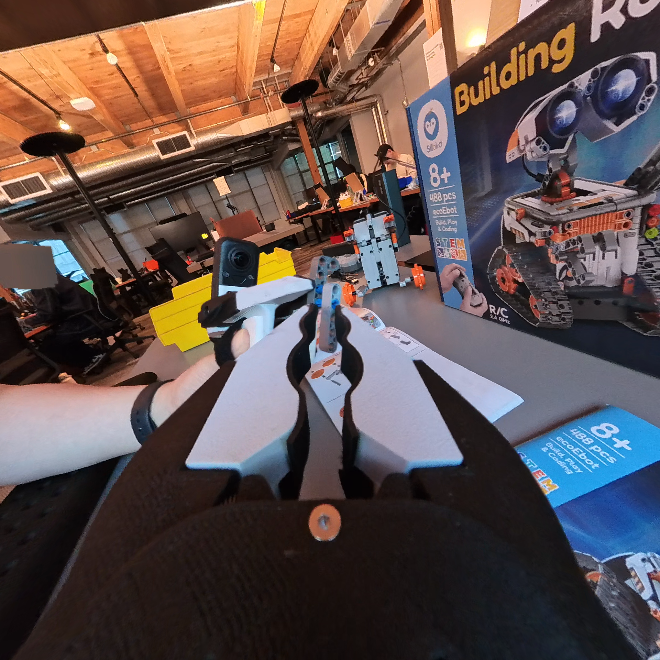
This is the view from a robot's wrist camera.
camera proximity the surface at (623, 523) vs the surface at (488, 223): the surface at (623, 523)
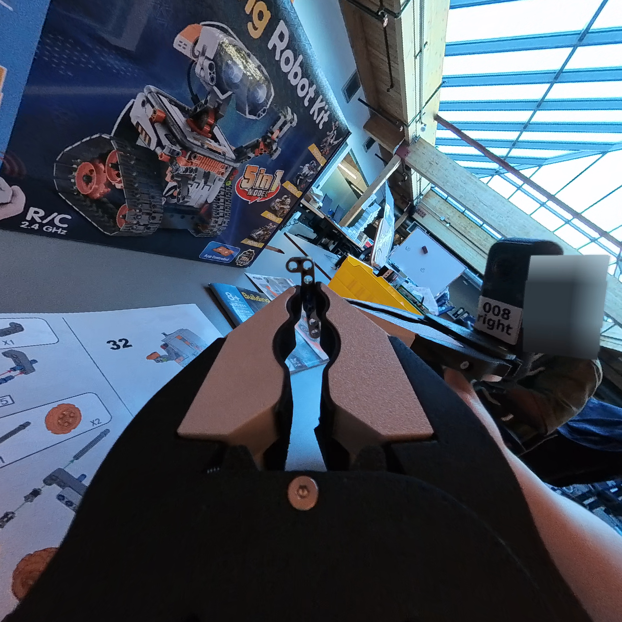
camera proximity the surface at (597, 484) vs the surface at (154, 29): the surface at (154, 29)
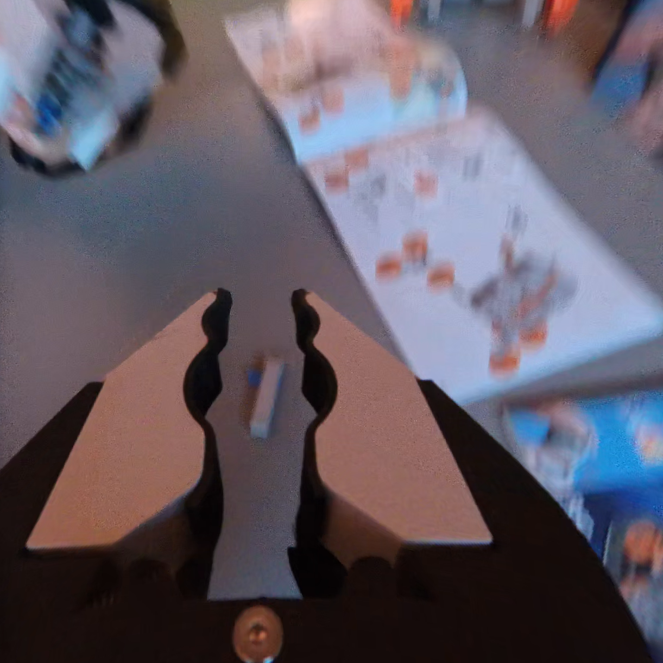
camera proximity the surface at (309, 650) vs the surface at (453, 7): the surface at (309, 650)
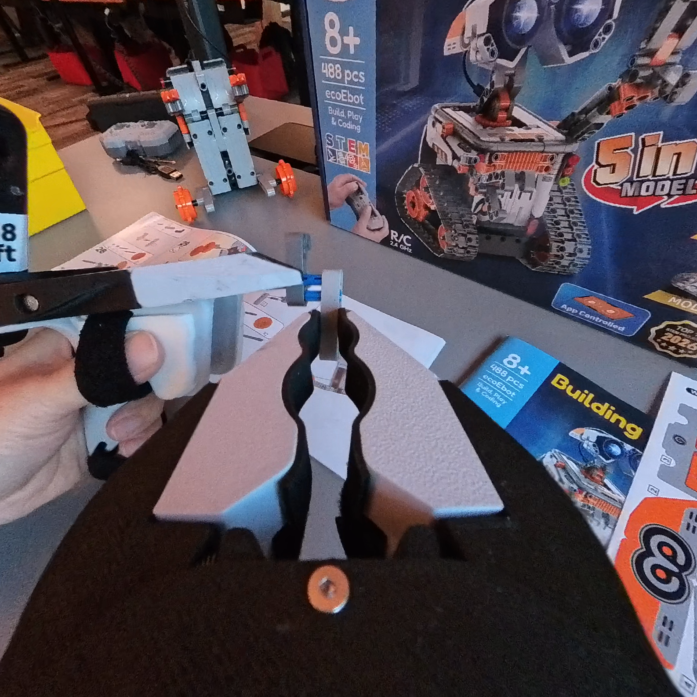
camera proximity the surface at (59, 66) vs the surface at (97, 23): the surface at (97, 23)
